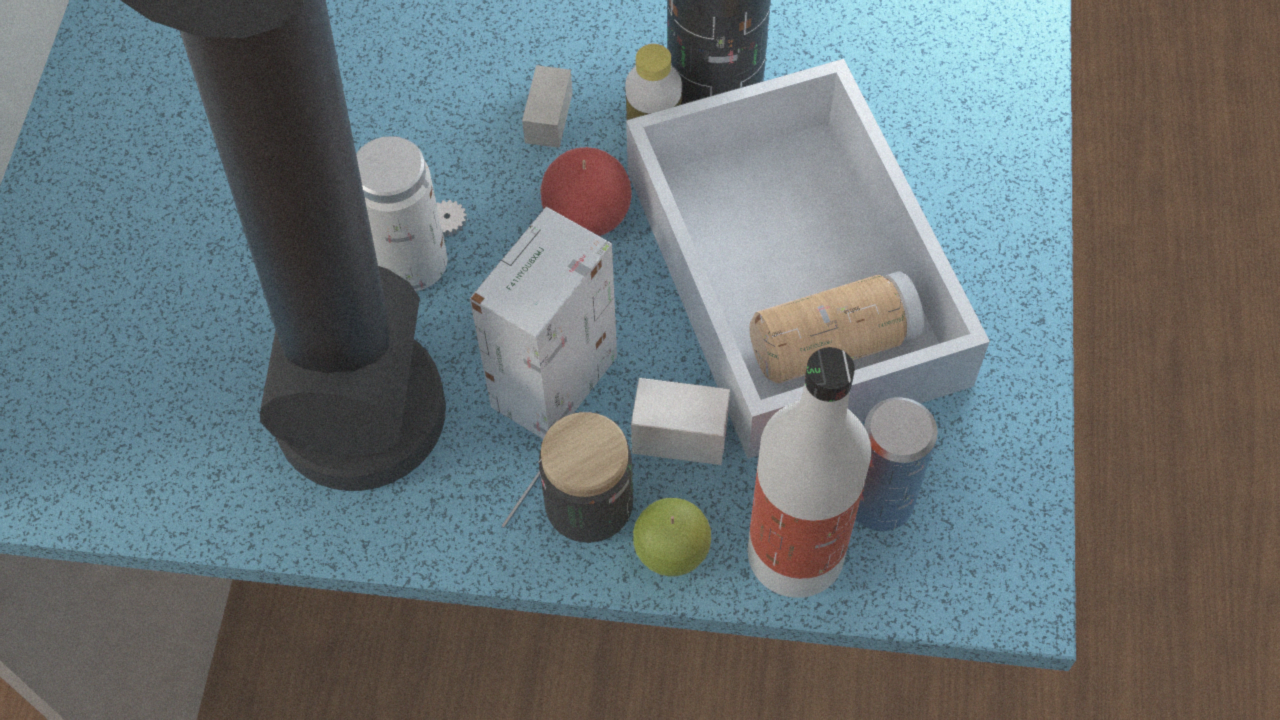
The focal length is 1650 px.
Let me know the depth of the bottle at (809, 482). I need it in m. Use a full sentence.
The distance from the camera to the bottle at (809, 482) comes out to 1.1 m.
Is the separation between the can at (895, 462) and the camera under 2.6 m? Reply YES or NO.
YES
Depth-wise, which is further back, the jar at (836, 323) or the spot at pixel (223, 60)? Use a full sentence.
For the jar at (836, 323) versus the spot at pixel (223, 60), the deeper object is the jar at (836, 323).
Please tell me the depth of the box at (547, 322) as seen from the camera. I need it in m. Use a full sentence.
Measured from the camera, the box at (547, 322) is 1.2 m away.
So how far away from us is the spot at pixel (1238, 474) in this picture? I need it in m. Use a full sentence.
Seen from the camera, the spot at pixel (1238, 474) lies at a depth of 2.3 m.
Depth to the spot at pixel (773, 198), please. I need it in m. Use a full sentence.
The spot at pixel (773, 198) is at a depth of 1.5 m.
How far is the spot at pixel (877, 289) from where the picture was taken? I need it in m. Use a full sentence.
The camera sees the spot at pixel (877, 289) at a depth of 1.3 m.
